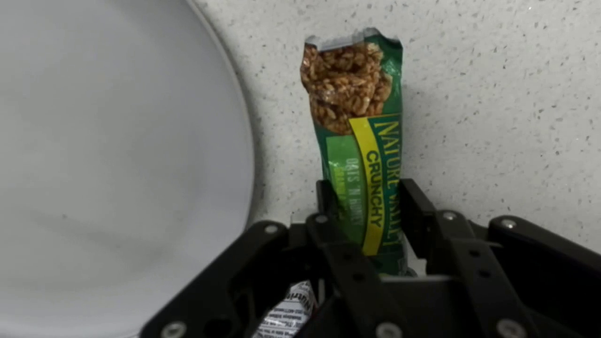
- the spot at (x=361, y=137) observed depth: 149 millimeters
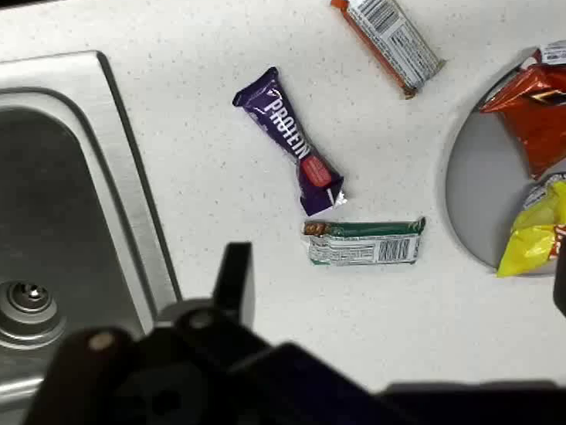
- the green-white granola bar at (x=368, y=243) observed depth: 574 millimeters
